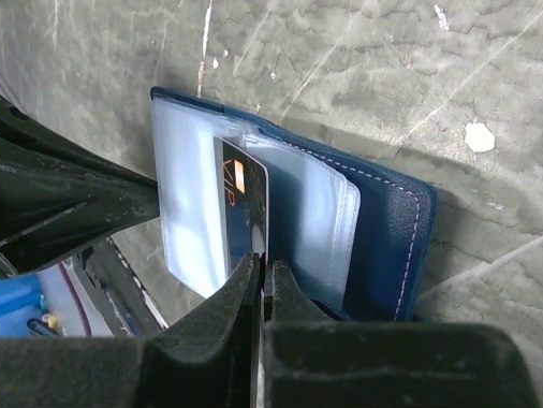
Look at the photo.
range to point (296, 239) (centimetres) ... 14.5
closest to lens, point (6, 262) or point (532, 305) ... point (532, 305)
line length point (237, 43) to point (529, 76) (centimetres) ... 10.4
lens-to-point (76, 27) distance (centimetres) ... 28.1
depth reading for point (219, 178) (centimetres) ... 17.7
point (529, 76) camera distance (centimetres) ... 8.9
